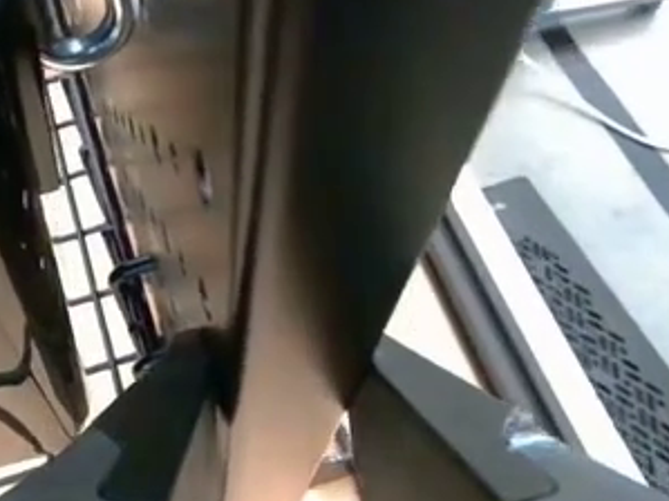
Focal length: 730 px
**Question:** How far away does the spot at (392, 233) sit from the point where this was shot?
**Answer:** Roughly 68 millimeters.

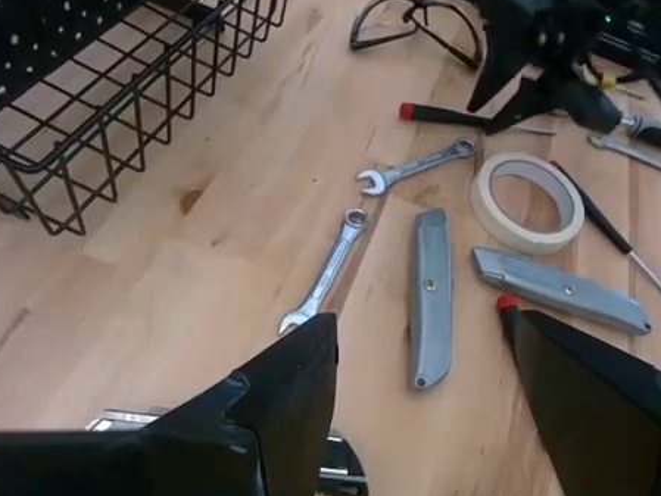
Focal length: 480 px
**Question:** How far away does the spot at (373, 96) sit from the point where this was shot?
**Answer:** Roughly 460 millimeters.

